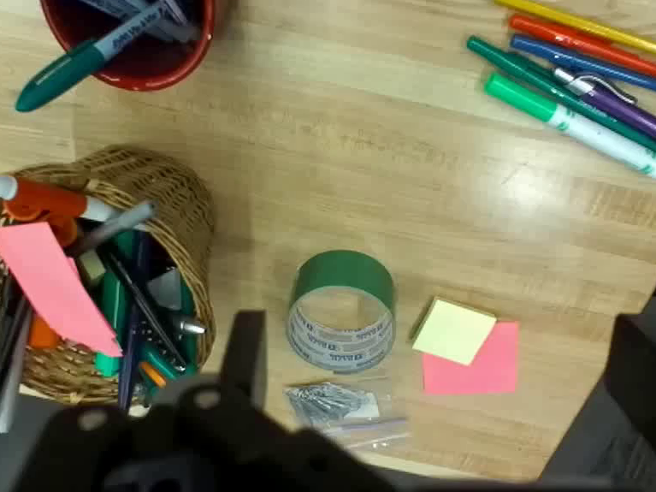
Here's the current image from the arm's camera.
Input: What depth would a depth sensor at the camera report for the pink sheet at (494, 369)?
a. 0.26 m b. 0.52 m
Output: b.
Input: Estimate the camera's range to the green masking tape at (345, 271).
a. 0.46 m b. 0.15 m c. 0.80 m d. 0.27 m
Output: a.
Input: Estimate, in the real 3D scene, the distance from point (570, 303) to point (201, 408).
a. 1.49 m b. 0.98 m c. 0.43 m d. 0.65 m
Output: c.
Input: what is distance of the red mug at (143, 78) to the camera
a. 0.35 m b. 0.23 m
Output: a.
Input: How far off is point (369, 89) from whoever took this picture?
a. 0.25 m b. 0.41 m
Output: b.
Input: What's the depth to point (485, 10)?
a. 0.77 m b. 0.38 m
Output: b.
